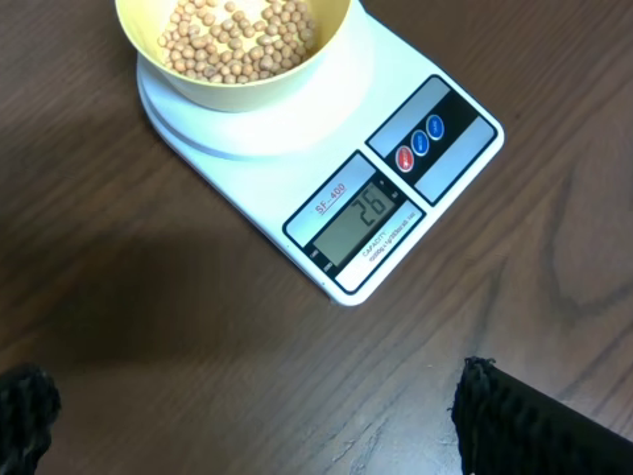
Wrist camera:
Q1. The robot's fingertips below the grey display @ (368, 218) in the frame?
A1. yes

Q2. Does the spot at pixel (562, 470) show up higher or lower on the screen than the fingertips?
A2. lower

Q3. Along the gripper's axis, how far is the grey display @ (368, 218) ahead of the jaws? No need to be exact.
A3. around 15 cm

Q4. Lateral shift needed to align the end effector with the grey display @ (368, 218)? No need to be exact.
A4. right: 6 cm

